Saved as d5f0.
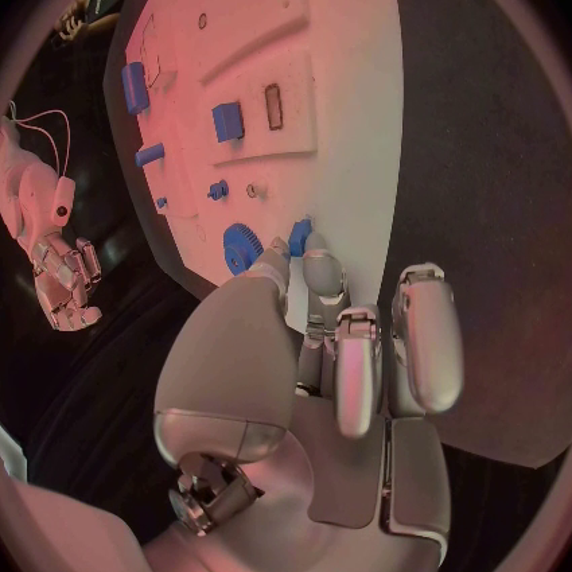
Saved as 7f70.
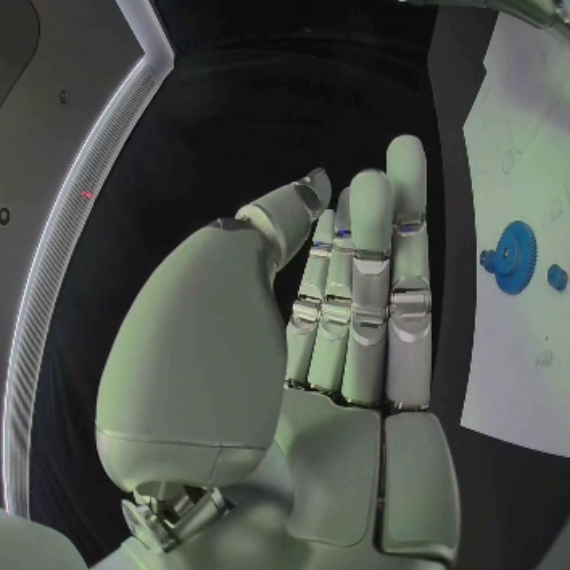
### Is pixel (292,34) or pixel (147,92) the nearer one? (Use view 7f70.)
pixel (292,34)

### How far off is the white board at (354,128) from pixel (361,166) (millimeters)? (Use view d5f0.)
18 mm

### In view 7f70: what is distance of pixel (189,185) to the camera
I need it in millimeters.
881 mm

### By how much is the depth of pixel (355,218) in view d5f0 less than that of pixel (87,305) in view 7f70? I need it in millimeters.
822 mm

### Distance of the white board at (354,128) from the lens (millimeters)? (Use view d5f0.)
84 mm

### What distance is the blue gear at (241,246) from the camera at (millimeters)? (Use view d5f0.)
180 mm

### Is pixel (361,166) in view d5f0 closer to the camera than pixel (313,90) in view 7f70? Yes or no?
yes

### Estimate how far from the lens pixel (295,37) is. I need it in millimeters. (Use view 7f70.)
933 mm

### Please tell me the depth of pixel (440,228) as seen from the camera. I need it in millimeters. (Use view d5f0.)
84 mm

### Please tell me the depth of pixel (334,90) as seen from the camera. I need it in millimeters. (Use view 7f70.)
741 mm

